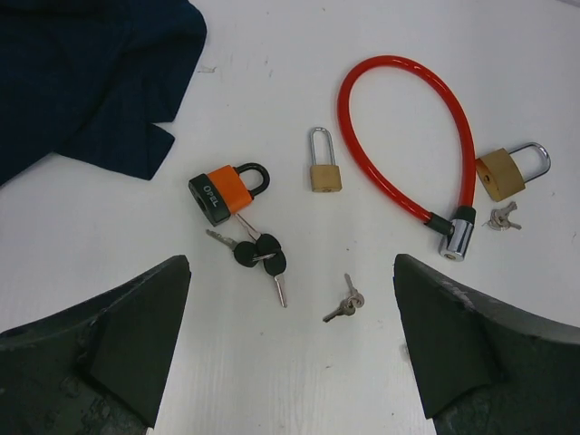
Suppose the small brass padlock at <325, 173> is moved to where the orange-and-black padlock at <227, 190> now sits. Which way does it go in the image, left or right?
left
If I poke the larger brass padlock at <507, 171> on its left side, will it slide toward the centre of the photo?
no
In the camera's view, should the gripper head right or left to get from the larger brass padlock at <507, 171> to the orange-and-black padlock at <227, 190>?
left
